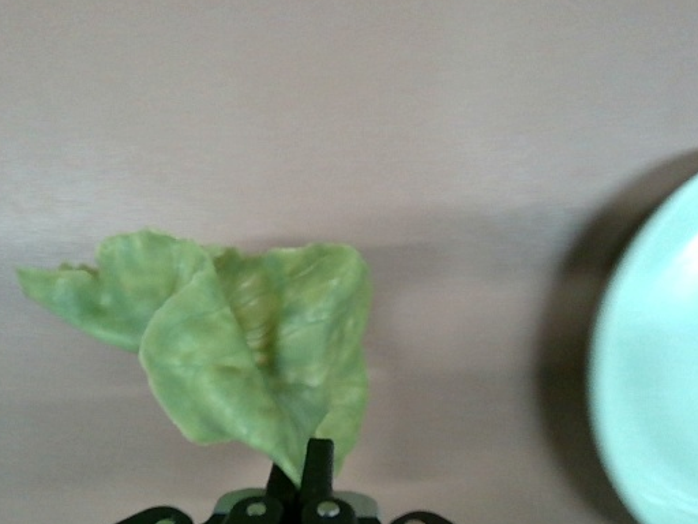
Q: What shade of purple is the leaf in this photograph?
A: It is green, not purple.
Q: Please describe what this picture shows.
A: A black gripper is at the base of a green lettuce leaf above a plain greyish surface, with part of a mint-coloured dish visible at the right edge.
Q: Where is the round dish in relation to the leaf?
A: To the right of the leaf.
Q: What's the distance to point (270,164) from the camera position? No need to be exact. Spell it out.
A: twenty-two centimetres
